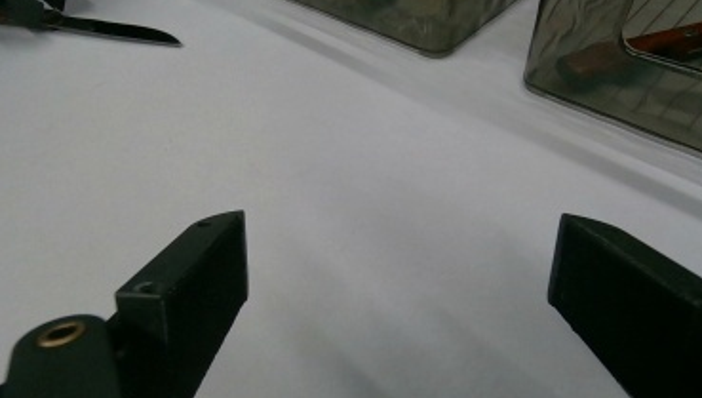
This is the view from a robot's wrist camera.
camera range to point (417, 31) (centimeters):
21
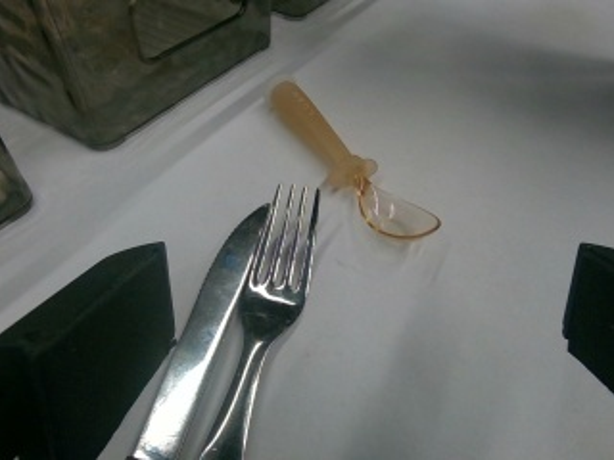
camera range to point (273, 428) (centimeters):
13
